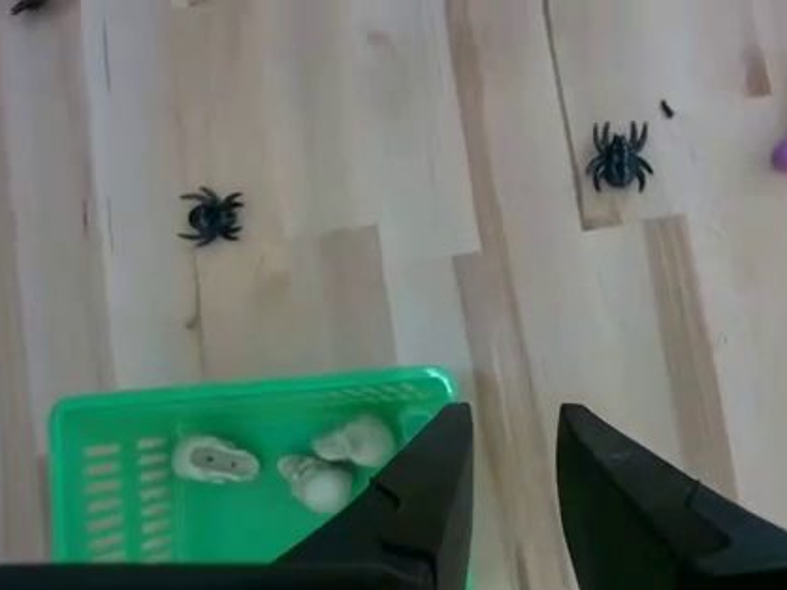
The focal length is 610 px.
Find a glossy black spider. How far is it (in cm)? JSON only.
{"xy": [215, 213], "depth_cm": 27.8}
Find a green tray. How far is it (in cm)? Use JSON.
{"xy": [130, 515], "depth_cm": 24.7}
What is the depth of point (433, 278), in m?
0.265
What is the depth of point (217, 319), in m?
0.276
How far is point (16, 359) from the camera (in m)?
0.286
